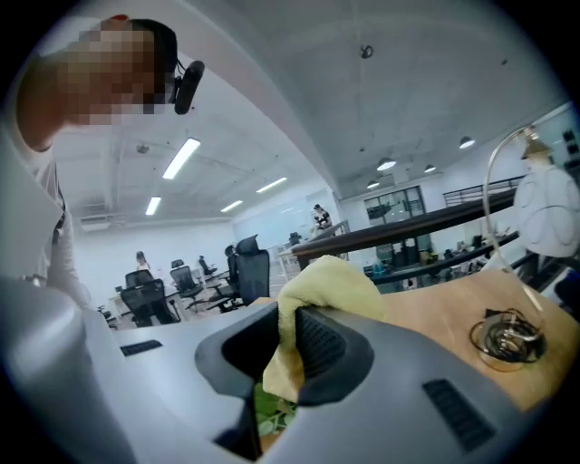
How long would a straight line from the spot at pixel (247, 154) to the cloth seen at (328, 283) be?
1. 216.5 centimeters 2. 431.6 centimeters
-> 2.
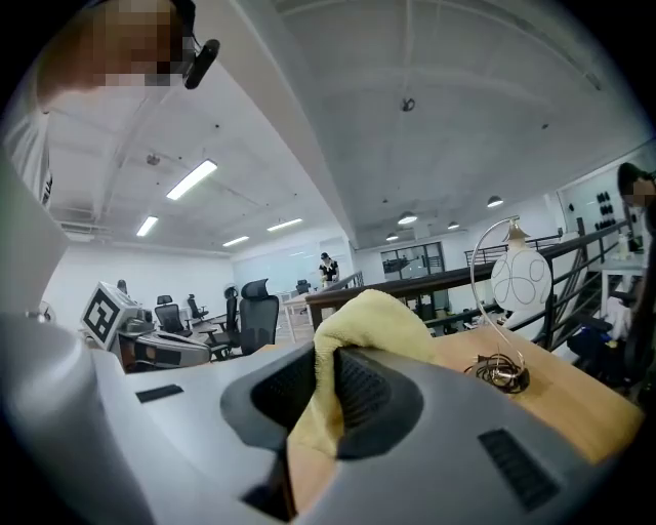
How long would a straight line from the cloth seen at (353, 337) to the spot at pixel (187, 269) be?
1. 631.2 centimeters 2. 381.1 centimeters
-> 1.
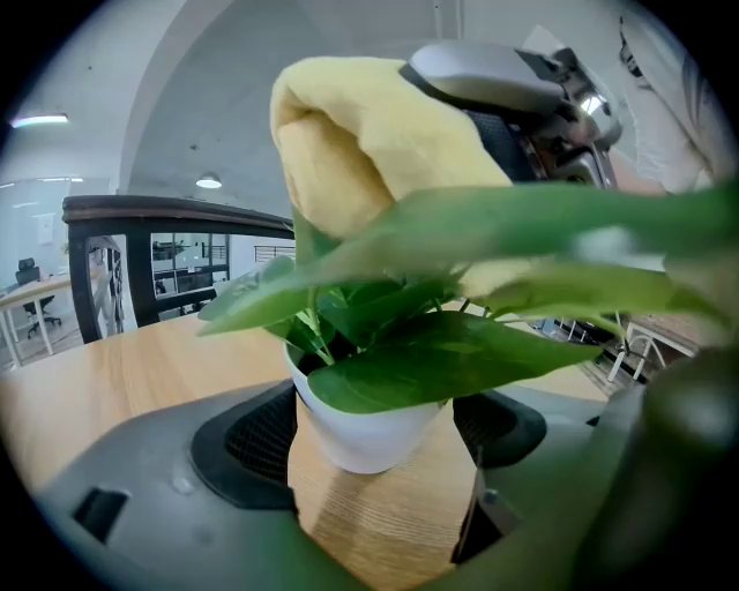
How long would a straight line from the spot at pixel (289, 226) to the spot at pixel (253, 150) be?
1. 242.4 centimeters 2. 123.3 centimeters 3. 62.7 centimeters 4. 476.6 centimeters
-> 4.
